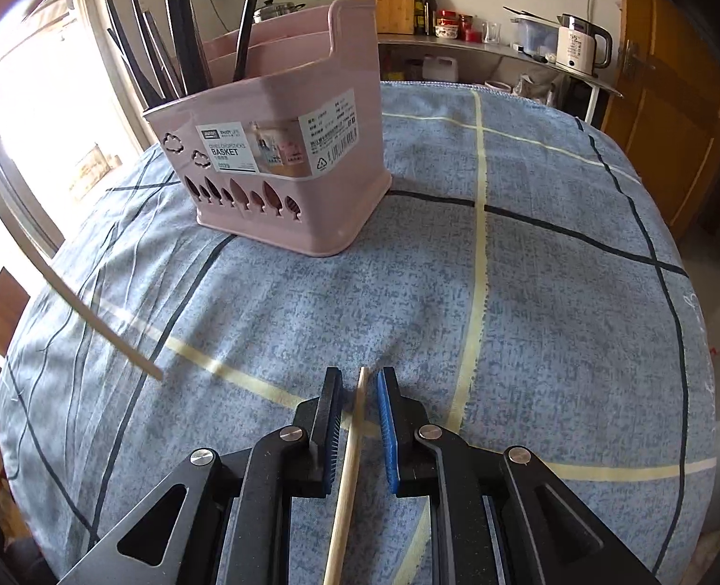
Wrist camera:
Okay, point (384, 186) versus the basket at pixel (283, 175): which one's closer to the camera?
The basket at pixel (283, 175).
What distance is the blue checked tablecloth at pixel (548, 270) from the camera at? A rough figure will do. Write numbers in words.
Six inches.
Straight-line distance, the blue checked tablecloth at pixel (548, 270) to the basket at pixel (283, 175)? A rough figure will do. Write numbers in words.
Six inches.
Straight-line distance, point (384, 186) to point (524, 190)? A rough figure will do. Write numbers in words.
Four inches.
